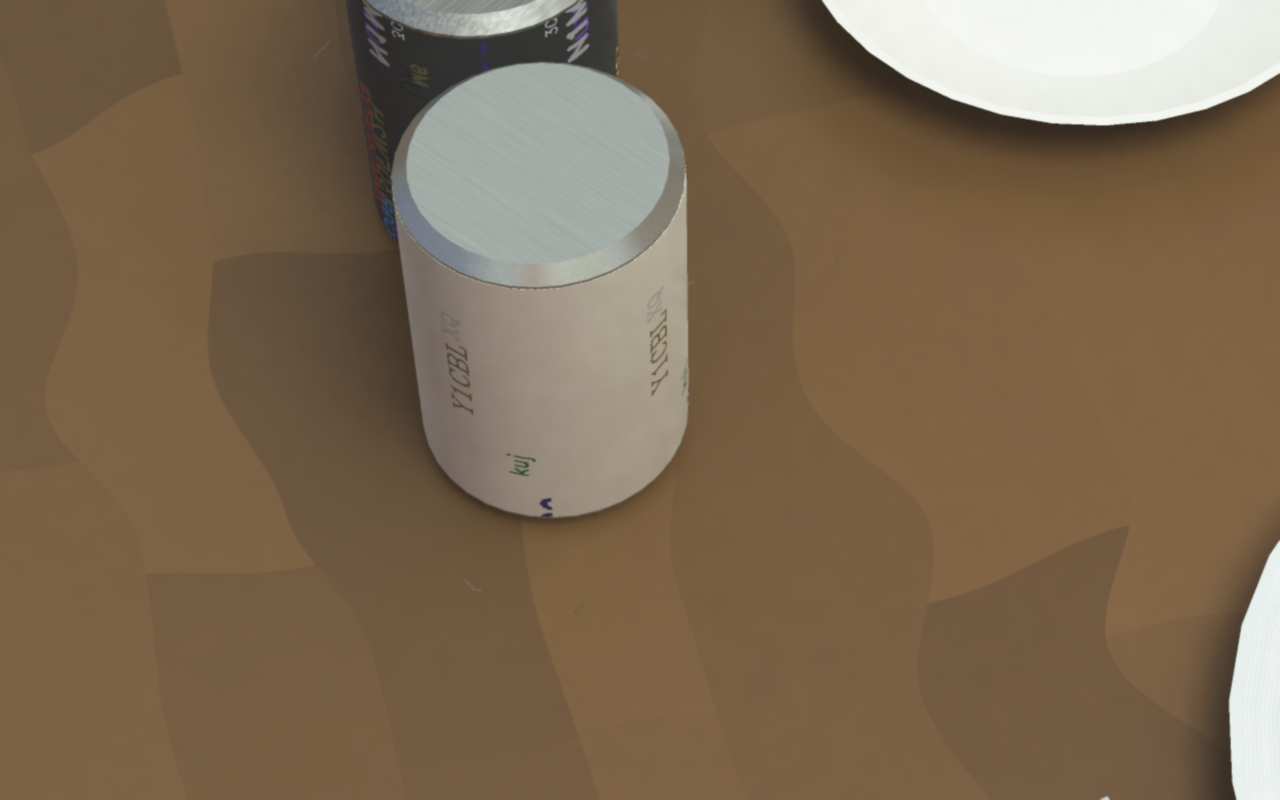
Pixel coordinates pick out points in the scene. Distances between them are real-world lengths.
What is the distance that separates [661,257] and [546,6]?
0.268ft

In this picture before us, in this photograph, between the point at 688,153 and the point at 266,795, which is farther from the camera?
the point at 688,153

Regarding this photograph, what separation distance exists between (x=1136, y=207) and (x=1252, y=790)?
0.207m

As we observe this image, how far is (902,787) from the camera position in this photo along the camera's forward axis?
0.765 metres

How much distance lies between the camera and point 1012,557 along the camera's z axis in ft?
2.644

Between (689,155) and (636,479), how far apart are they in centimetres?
12.6

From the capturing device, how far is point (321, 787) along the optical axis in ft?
2.522

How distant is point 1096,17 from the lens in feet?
3.004

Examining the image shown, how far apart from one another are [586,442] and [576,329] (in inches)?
1.94

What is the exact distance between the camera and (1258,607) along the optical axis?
76.7cm

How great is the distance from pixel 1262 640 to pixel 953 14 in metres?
0.246

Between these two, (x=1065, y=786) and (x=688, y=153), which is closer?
(x=1065, y=786)

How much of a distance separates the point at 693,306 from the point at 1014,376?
0.094 m

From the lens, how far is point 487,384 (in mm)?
766

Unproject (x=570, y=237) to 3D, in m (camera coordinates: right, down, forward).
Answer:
(-0.017, -0.040, 0.732)

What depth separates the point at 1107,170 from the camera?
34.85 inches

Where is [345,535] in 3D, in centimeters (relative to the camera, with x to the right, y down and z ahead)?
(-8.0, 3.7, 81.4)

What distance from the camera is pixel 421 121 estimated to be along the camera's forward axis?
2.479 feet

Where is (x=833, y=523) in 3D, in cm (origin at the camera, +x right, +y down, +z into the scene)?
(5.3, 3.4, 81.3)

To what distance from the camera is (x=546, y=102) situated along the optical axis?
759 millimetres
